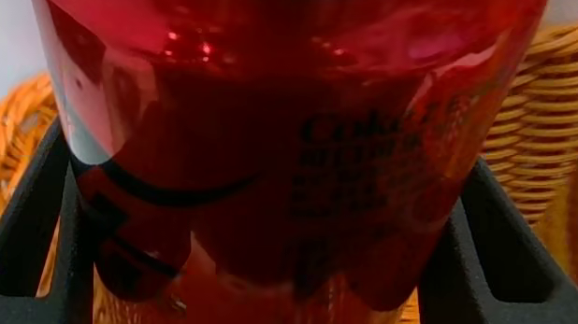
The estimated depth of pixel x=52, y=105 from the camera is 216 millimetres.
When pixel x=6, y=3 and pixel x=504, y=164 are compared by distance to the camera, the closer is pixel x=6, y=3.
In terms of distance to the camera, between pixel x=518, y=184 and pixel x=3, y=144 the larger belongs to pixel x=518, y=184.
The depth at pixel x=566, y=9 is 233 millimetres.
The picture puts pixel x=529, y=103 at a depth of 236 millimetres.
